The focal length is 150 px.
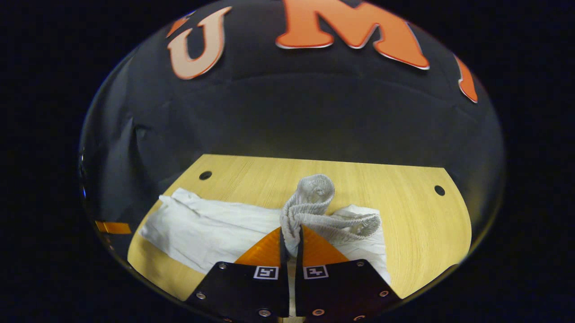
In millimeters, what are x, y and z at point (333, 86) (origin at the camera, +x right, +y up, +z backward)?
(115, 228, -307)

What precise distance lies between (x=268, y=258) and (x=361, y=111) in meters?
0.417

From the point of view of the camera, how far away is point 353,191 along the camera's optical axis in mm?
451

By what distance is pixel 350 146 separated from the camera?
1.484 feet

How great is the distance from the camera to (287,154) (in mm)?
550

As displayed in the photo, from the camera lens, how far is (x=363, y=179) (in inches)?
18.67

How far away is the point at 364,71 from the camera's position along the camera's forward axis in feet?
0.806

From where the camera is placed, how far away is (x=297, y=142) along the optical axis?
0.490 metres

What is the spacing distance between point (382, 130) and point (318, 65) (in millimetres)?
286

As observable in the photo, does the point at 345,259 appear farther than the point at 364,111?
No

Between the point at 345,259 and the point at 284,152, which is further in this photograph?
the point at 284,152

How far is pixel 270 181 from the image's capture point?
523mm

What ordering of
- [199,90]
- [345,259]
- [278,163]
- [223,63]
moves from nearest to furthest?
[345,259]
[223,63]
[199,90]
[278,163]

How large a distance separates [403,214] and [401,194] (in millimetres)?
89

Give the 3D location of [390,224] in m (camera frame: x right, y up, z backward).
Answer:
(0.318, -0.210, -0.332)

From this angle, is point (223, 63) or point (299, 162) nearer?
point (223, 63)

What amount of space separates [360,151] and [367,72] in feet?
0.998

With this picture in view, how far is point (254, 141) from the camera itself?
523 millimetres

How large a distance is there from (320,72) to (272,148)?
13.56 inches

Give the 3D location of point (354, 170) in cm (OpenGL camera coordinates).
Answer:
(24.7, -2.4, -50.5)

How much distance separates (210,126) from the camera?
504 mm

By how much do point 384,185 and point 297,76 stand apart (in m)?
0.495

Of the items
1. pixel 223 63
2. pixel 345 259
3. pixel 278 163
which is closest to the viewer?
pixel 345 259
